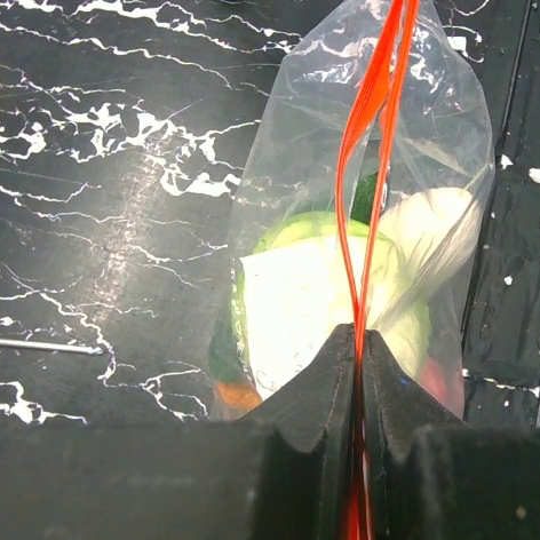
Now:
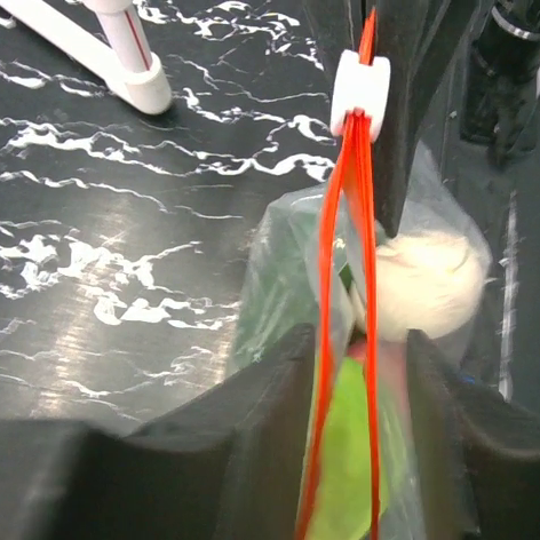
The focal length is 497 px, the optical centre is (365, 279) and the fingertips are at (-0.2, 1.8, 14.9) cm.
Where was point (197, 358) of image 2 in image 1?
[256, 234]
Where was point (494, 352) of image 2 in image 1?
out of view
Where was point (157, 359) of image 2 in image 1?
[218, 232]
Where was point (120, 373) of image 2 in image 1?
[183, 243]
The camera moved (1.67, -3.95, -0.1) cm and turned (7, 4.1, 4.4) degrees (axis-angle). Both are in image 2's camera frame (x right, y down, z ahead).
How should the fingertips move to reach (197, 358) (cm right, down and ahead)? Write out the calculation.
Same point in image 1: (256, 234)
Lens distortion: small
Without the rotation = (256, 234) rotated by (-7, -4.1, -4.4) degrees = (218, 305)
Shift in y = 305 - 358 = -53 px
Pixels from centre = 305 - 279 = 26 px
Depth = (focal length · move down - pixels from centre · move ahead) / shift = (497 · (-3.95) - 26 · (-0.1)) / (-53) = (-1963.15 - (-2.6)) / (-53) = -1960.55 / (-53) = 37.0 cm
Right of the camera = (x - centre x) · depth / focal length = (197 - 365) · 37.0 / 497 = -12.5 cm
Down from the camera = (y - centre y) · depth / focal length = (358 - 279) · 37.0 / 497 = 5.9 cm
From the fingertips = (right, down, depth) - fingertips = (-12.5, 5.9, 37.0) - (-0.2, 1.8, 14.9) = (-12.3, 4.1, 22.1) cm
Is that point where the fingertips would close? no
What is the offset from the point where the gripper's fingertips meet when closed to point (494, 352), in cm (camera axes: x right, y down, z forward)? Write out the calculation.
Same point in image 1: out of view, so can't triangulate
Depth by eye ≈ 38.8 cm
Right of the camera ≈ 10.2 cm
Down from the camera ≈ 5.8 cm
From the fingertips = (right, down, depth) - fingertips = (10.2, 5.8, 38.8) - (-0.2, 1.8, 14.9) = (10.4, 4.0, 23.9) cm
Is that point where the fingertips would close? no
